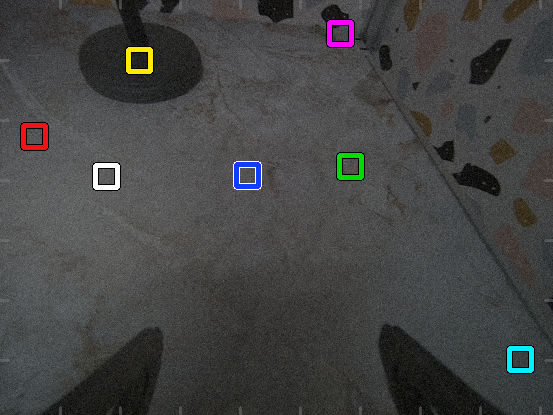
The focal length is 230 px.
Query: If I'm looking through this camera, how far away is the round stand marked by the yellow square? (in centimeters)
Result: 21.0
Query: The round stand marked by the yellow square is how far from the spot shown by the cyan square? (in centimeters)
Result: 35.8
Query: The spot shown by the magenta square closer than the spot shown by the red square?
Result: no
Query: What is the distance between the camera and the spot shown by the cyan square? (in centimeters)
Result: 15.0
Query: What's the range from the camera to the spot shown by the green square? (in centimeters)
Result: 21.0
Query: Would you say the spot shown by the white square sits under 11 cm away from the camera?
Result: no
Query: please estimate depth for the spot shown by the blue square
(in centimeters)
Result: 18.6
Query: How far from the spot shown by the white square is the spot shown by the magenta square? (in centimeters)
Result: 36.2
